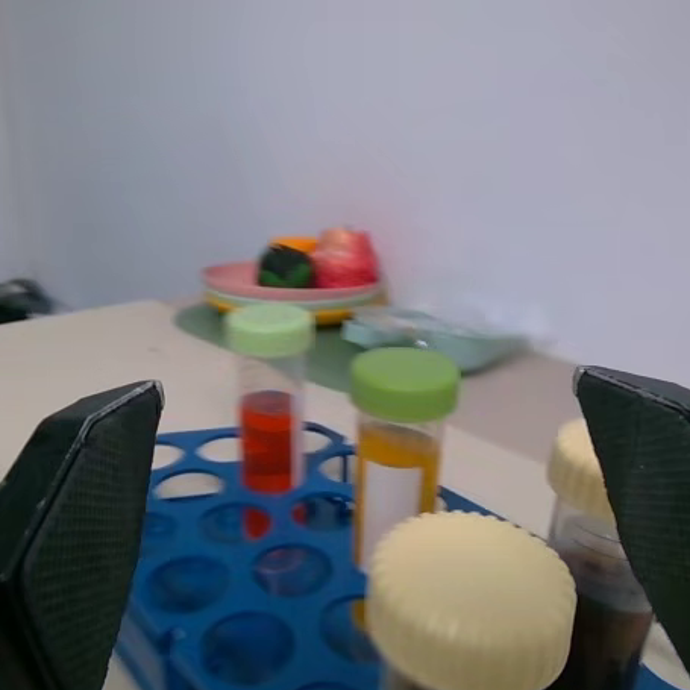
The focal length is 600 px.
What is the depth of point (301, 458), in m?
0.26
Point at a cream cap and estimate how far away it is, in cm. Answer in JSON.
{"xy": [472, 598], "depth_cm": 10.0}
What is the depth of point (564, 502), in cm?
14.2
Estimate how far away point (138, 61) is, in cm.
86.3
